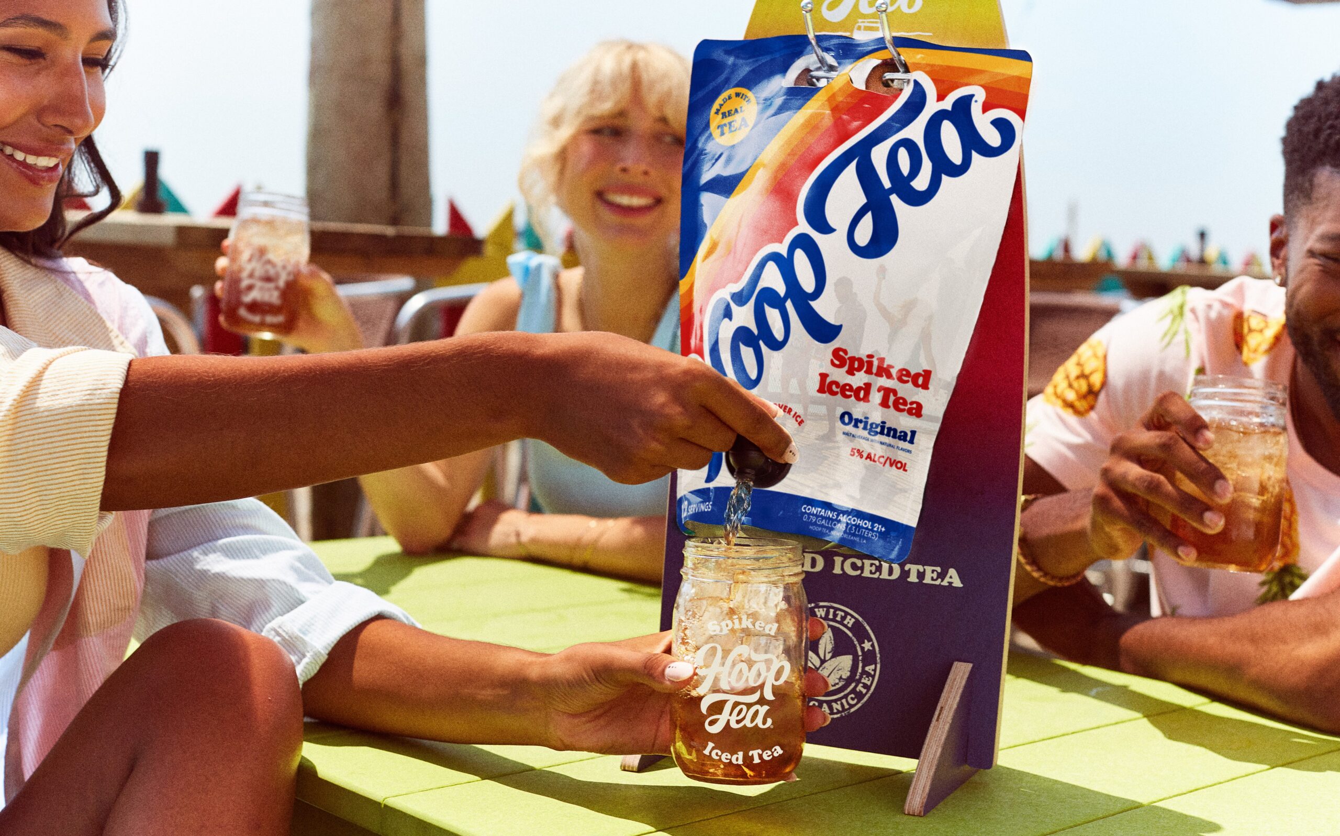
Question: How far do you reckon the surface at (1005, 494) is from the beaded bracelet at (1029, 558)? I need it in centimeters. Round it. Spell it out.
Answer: thirty-one centimetres

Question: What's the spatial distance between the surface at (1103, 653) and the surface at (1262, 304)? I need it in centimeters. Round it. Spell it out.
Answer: twenty-eight centimetres

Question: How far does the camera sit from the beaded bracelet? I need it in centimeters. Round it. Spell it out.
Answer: one hundred twenty-two centimetres

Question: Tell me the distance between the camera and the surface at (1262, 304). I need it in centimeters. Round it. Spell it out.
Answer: one hundred twenty-nine centimetres

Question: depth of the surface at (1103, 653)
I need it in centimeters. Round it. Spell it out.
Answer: one hundred eighteen centimetres

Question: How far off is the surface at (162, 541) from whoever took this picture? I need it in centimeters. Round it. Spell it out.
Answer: one hundred six centimetres

